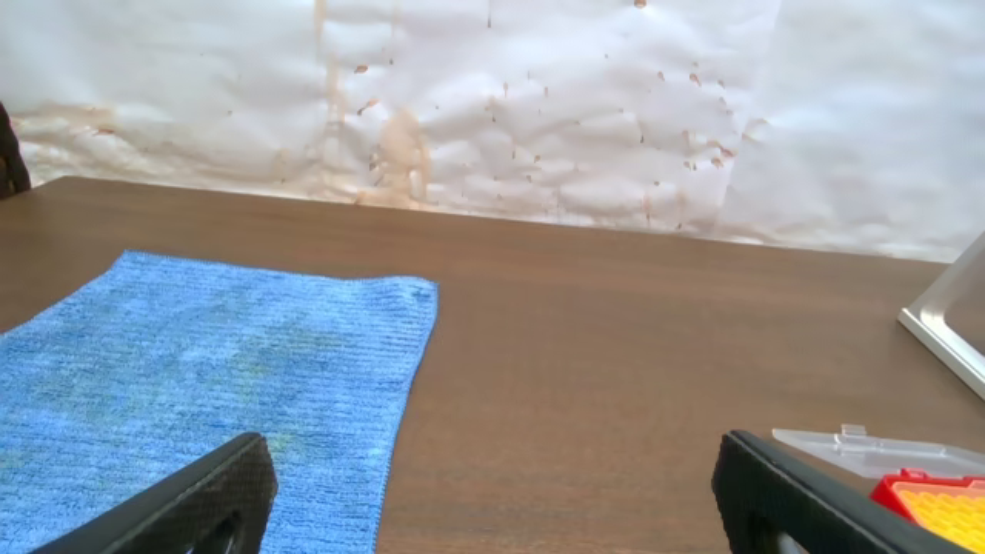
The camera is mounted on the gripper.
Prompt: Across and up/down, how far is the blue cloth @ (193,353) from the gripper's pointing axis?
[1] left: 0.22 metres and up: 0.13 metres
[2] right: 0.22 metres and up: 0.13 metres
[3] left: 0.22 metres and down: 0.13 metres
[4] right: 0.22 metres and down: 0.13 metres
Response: [3] left: 0.22 metres and down: 0.13 metres

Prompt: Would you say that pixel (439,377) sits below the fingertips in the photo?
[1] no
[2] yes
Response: [1] no

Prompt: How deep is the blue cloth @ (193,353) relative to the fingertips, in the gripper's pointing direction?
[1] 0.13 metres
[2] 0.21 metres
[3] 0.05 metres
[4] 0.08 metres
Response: [2] 0.21 metres

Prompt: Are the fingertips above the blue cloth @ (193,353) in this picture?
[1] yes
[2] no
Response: [2] no

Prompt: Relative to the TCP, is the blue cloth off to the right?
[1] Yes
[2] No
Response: [2] No

